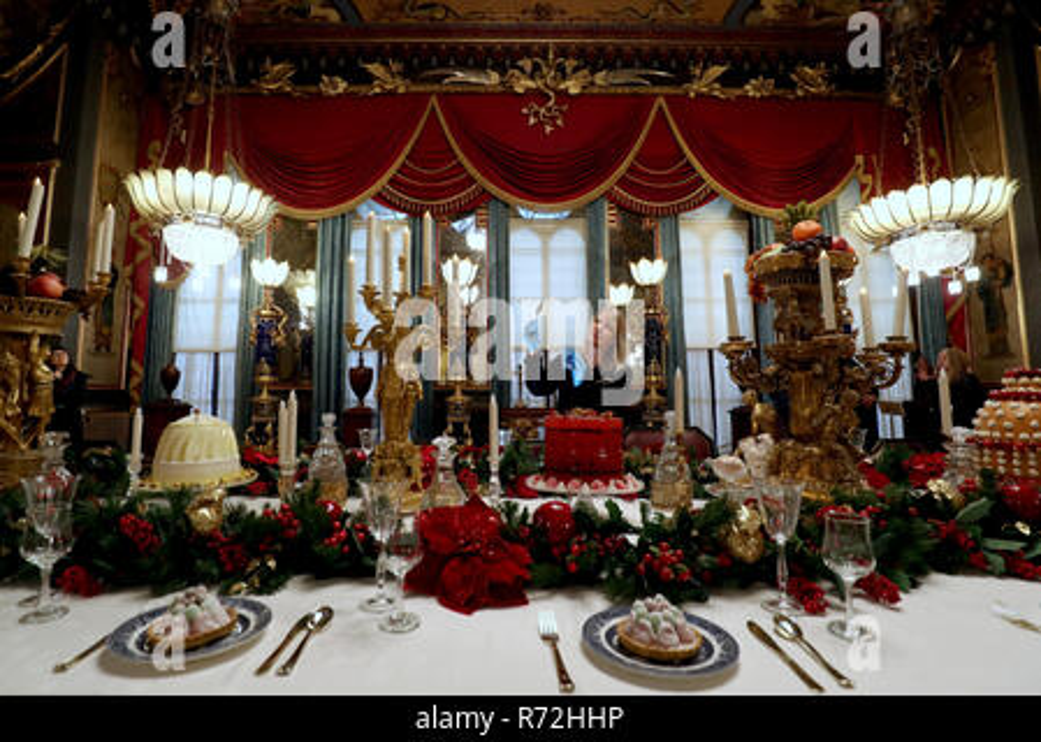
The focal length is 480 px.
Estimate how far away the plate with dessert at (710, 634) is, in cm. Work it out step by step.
Endpoints: (581, 633), (740, 652)
Real size ≈ 25.3 cm
Size in the image = √((740 − 581)² + (652 − 633)²) = 160 px
Depth = focal length × real size ÷ size in the image = 480 × 25.3 ÷ 160 = 75.9 cm
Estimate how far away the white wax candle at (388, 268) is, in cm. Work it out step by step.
Endpoints: (387, 227), (387, 301)
Real size ≈ 22.7 cm
Size in the image = 301 − 227 = 74 px
Depth = focal length × real size ÷ size in the image = 480 × 22.7 ÷ 74 = 147.2 cm
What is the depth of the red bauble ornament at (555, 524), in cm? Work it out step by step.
Endpoints: (554, 499), (554, 543)
Real size ≈ 9.9 cm
Size in the image = 543 − 499 = 44 px
Depth = focal length × real size ÷ size in the image = 480 × 9.9 ÷ 44 = 108.0 cm
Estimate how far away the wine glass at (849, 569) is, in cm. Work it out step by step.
Endpoints: (837, 510), (847, 638)
Real size ≈ 22.6 cm
Size in the image = √((847 − 837)² + (638 − 510)²) = 128 px
Depth = focal length × real size ÷ size in the image = 480 × 22.6 ÷ 128 = 84.8 cm
